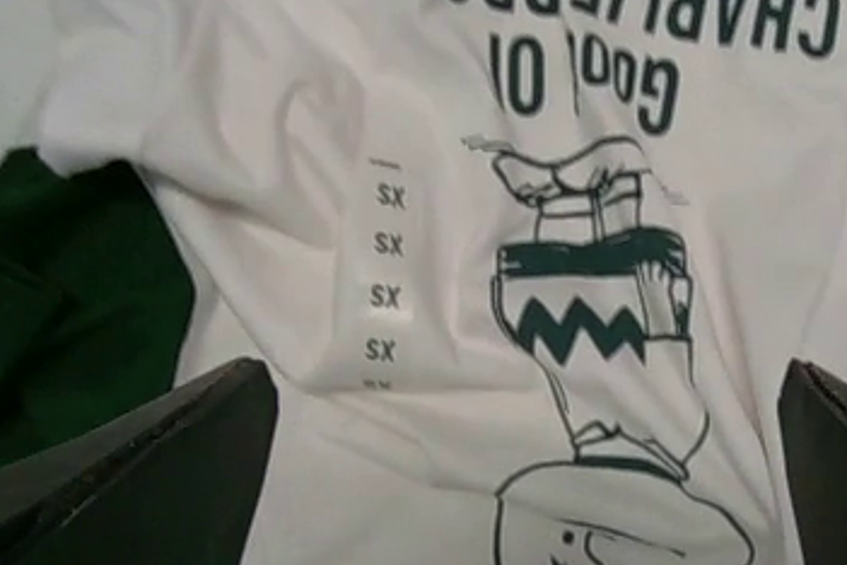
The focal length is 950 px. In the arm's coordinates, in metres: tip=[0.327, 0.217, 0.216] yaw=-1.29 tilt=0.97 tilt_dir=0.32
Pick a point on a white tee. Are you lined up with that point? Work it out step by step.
White tee: at (573, 59)
Going straight down, the gripper lands at: (577, 370)
Gap right in the picture ≈ -0.004 m
Gap up in the picture ≈ 0.113 m
Picture right, in the arm's axes = (cos(yaw), sin(yaw)) = (cos(-1.29), sin(-1.29)) = (0.277, -0.961)
Picture up, in the arm's axes = (-sin(yaw), cos(yaw)) = (0.961, 0.277)
Move = gap right × picture right + gap up × picture up = -0.004 × (0.277, -0.961) + 0.113 × (0.961, 0.277) = (0.107, 0.035) m
Goal = tip + move = (0.327, 0.217) + (0.107, 0.035) = (0.434, 0.252) m
Length of the move = √(0.107² + 0.035²) = 0.113 m
Lined up (within 0.02 m)? 0.113 ≥ 0.02, so no
